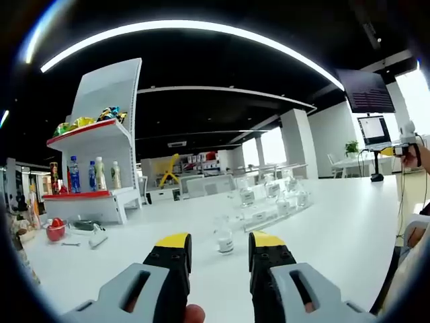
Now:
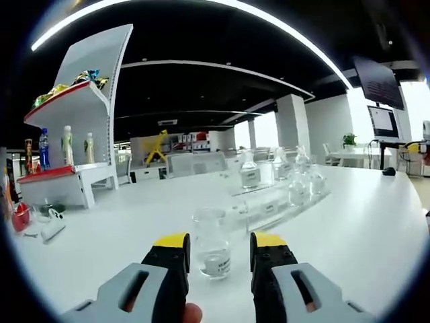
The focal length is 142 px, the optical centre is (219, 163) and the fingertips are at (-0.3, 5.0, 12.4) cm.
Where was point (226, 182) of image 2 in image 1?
[233, 201]
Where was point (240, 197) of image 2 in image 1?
[241, 210]
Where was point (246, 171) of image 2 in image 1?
[244, 194]
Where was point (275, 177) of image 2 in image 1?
[267, 196]
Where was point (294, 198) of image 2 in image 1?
[280, 210]
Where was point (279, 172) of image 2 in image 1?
[269, 192]
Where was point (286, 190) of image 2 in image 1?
[275, 204]
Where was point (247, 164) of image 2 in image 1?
[245, 189]
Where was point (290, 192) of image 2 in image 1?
[277, 206]
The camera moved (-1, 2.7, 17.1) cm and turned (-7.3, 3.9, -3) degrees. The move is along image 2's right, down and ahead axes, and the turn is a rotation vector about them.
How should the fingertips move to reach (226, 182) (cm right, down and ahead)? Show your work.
Same point in image 1: (233, 201)
Lens distortion: small
Corrected for the turn = (233, 201) rotated by (7.3, -3.9, 3) degrees = (222, 182)
Disparity in x = 222 - 226 = -4 px, too small to triangulate
Depth by eye ≈ 30.5 cm
Right of the camera ≈ 1.5 cm
Down from the camera ≈ 3.9 cm
From the fingertips = (right, down, depth) - fingertips = (1.5, 3.9, 30.5) - (-0.3, 5.0, 12.4) = (1.8, -1.1, 18.1) cm
Between the fingers? no
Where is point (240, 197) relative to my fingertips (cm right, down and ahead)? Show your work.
Same point in image 1: (241, 210)
Lens distortion: small
Corrected for the turn = (241, 210) rotated by (7.3, -3.9, 3) degrees = (229, 191)
Disparity in x = 229 - 240 = -11 px
Pixels from centre = 229 - 219 = 10 px
Depth = (focal length · move right - pixels from centre · move ahead) / disparity = (142 · (-1) - 10 · 17.1) / (-11) = (-142 - 171) / (-11) = -313 / (-11) = 28.5 cm
Right of the camera = (x - centre x) · depth / focal length = (240 - 219) · 28.5 / 142 = 4.2 cm
Down from the camera = (y - centre y) · depth / focal length = (197 - 163) · 28.5 / 142 = 6.8 cm
From the fingertips = (right, down, depth) - fingertips = (4.2, 6.8, 28.5) - (-0.3, 5.0, 12.4) = (4.5, 1.8, 16.1) cm
Between the fingers? no
